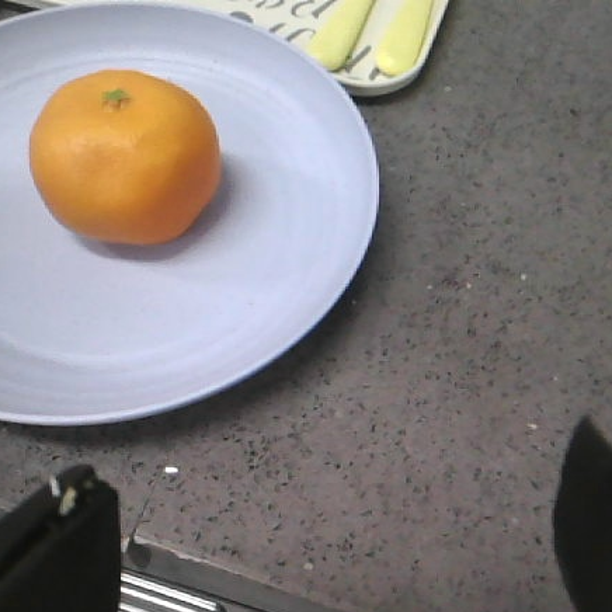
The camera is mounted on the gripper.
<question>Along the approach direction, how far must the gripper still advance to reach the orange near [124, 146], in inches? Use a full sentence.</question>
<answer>Along the tool axis, the orange near [124, 146] sits beyond the tool tip by 6.4 in.</answer>
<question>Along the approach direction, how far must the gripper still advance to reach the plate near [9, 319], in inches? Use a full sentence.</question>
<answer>Along the tool axis, the plate near [9, 319] sits beyond the tool tip by 6.4 in.</answer>
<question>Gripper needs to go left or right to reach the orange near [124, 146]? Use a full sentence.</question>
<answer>In this image, the orange near [124, 146] sits on the gripper's left.</answer>
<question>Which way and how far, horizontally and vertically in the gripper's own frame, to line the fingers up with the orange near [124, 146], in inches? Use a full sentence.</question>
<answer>In the tool frame, pointing the fingers straight at the orange near [124, 146] calls for a shift of 3.0 in to the left and 1.6 in up.</answer>
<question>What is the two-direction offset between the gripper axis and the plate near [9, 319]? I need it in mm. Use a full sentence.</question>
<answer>Aligning the claw with the plate near [9, 319] in the gripper's frame takes 129 mm to the left and 27 mm down.</answer>
